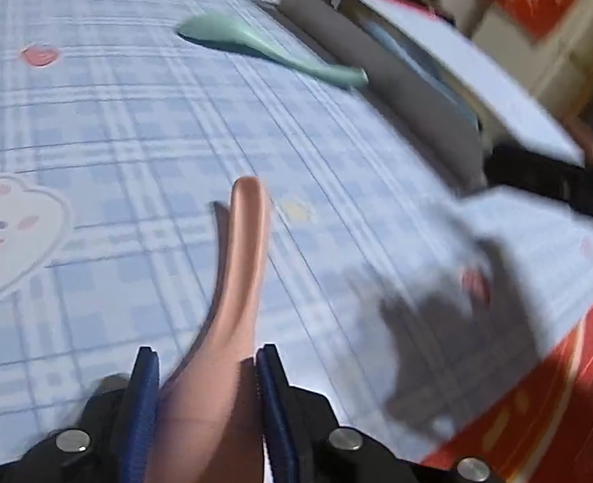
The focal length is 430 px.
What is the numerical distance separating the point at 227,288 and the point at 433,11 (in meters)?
1.565

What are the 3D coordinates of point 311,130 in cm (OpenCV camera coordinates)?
(1.1, -6.9, 26.3)

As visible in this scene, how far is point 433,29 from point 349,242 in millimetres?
684

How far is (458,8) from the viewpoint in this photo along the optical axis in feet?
6.242

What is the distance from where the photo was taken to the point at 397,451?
5.88 inches

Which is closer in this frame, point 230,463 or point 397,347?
point 230,463

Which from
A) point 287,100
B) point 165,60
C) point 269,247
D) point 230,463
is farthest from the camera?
point 287,100

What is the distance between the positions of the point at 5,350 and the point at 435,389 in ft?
0.560

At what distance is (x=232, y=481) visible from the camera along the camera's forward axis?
0.097m

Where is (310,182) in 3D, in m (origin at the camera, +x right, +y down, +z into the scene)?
(0.008, -0.031, 0.227)

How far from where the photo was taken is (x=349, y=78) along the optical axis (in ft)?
1.053

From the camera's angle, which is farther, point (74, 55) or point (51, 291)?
point (74, 55)

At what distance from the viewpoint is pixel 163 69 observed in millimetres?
243

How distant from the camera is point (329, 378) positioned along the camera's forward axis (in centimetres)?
15.7

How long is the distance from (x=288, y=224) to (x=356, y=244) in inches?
1.44

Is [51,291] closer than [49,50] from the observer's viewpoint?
Yes

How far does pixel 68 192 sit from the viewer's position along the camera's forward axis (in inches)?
6.16

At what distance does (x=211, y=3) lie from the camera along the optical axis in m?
0.352

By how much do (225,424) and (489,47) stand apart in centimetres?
224.6

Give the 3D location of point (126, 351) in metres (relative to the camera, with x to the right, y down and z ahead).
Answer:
(-0.054, 0.036, 0.128)

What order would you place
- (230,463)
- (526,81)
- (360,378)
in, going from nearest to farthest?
1. (230,463)
2. (360,378)
3. (526,81)

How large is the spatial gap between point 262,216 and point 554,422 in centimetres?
20.5

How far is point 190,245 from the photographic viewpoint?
167 millimetres
